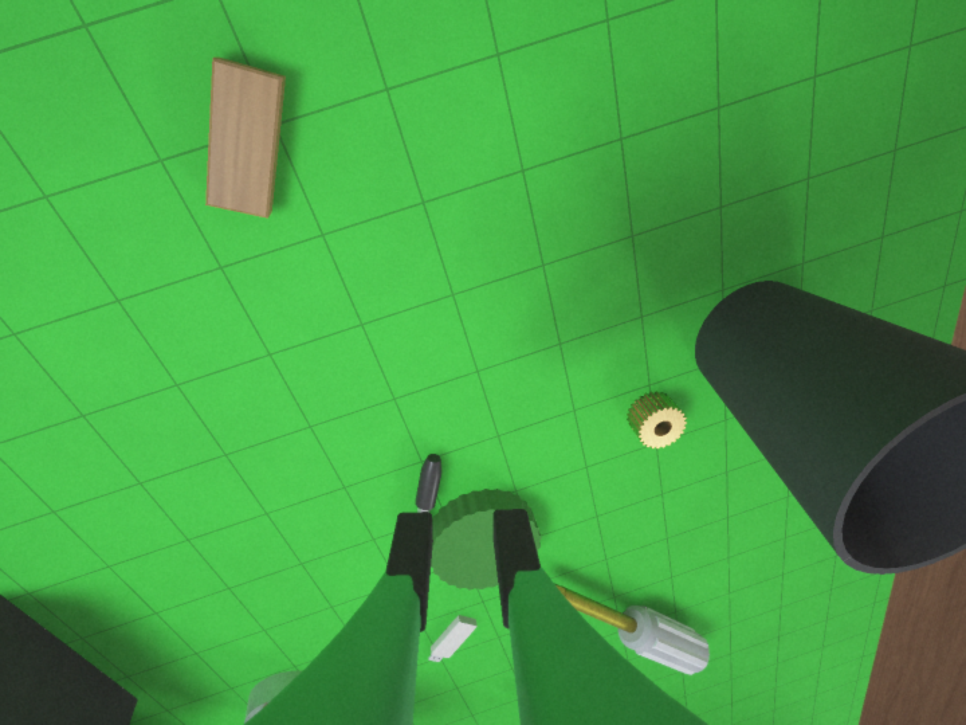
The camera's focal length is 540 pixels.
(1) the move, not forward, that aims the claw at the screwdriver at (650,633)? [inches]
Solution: Right by 4.5in, down by 6.1in
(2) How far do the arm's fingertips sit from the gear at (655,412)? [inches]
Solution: 5.3in
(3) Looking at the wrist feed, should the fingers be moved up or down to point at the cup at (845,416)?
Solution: Up
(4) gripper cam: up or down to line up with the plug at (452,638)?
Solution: Down
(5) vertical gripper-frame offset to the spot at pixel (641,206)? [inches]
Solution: Up by 3.6in
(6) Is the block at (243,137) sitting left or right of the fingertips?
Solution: Left
